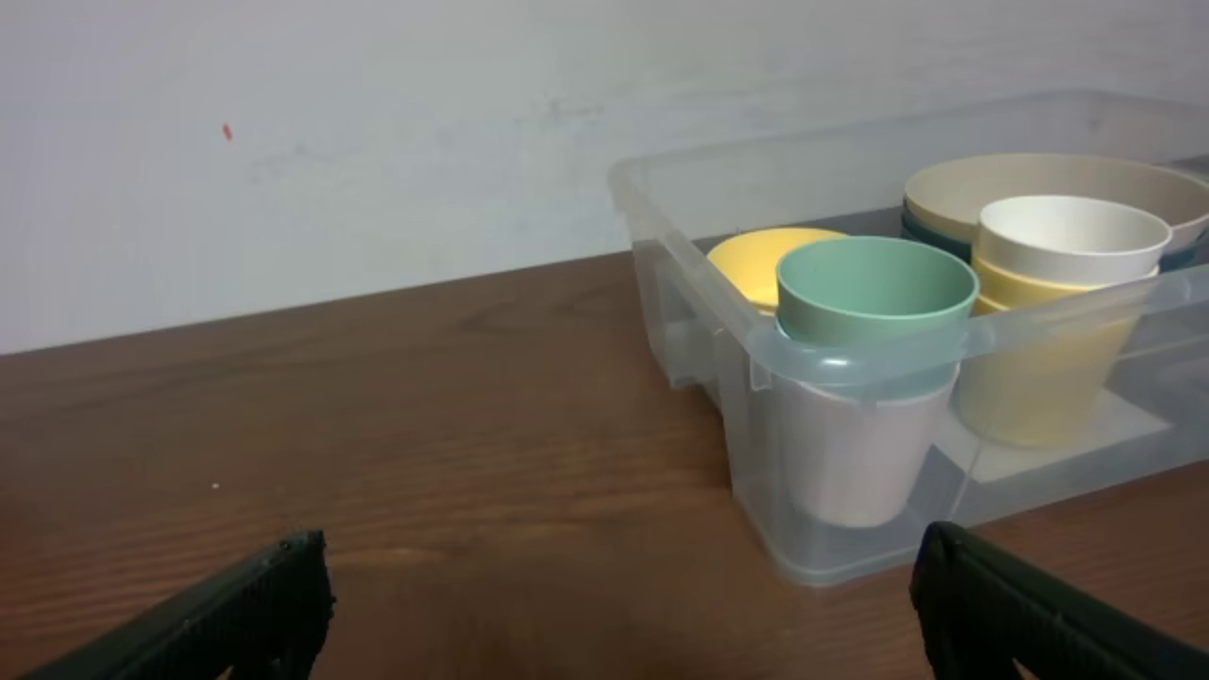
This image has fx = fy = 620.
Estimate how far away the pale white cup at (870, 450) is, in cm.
25.0
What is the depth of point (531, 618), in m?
0.277
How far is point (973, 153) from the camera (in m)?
0.459
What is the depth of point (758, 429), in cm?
25.4
